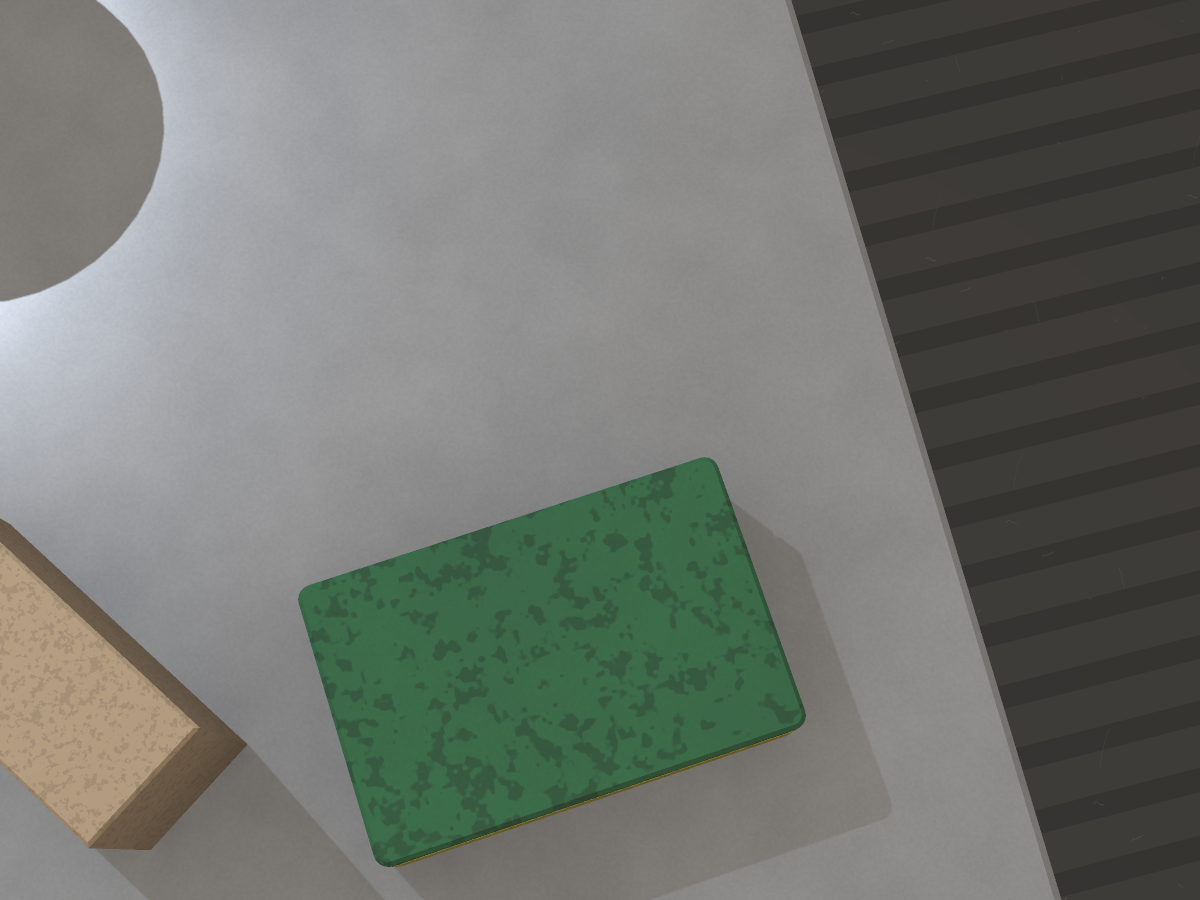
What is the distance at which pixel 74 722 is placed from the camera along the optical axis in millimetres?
357

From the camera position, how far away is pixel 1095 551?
1.27 metres

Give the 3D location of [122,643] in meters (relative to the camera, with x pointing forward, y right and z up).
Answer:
(0.383, -0.102, -0.041)

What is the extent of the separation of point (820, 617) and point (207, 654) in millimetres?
142

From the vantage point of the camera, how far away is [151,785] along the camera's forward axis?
35.9 centimetres

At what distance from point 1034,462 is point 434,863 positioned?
955 millimetres

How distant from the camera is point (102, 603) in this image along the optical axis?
41.6 centimetres

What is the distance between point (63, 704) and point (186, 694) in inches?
1.63

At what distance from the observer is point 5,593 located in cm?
36.3

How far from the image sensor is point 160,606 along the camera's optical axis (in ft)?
1.36

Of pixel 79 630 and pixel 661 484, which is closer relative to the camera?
pixel 79 630

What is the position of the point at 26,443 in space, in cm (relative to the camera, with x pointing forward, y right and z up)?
(42.4, -13.6, 0.2)

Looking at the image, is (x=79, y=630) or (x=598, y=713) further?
(x=598, y=713)

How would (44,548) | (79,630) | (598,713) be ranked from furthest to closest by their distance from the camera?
(44,548) → (598,713) → (79,630)

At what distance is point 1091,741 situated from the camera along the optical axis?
1243mm

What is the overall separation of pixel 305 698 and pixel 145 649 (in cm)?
3.9

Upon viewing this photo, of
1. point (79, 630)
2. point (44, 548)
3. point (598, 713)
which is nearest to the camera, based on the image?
point (79, 630)

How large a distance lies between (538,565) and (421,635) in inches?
1.17

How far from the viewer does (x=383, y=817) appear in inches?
14.98

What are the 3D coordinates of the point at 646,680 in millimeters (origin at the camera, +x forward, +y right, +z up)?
(387, 10, -50)

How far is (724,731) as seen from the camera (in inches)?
15.16

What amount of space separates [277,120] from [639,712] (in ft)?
0.57

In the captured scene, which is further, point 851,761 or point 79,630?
point 851,761
